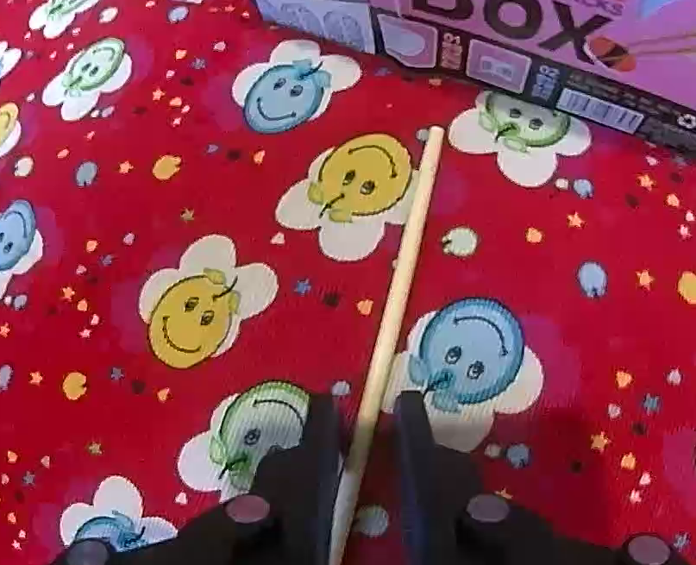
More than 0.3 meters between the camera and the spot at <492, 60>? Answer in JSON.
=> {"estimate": false}
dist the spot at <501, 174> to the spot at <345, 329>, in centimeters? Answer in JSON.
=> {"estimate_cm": 6.0}
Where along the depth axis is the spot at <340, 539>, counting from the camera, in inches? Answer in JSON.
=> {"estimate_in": 4.6}
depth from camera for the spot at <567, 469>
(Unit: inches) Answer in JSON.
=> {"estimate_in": 4.5}
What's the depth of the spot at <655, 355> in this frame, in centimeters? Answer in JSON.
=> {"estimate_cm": 11.9}
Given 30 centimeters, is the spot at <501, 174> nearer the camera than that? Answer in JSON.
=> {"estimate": true}
